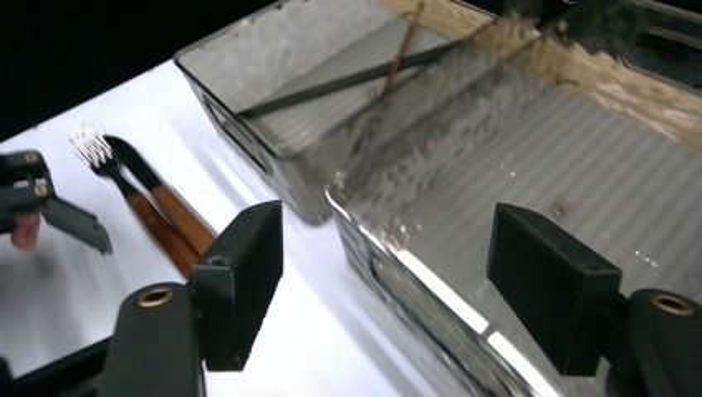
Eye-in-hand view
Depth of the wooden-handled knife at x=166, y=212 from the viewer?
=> Its depth is about 10.7 in.
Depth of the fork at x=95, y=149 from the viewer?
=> Its depth is about 13.0 in.
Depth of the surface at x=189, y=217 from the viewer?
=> Its depth is about 10.5 in.
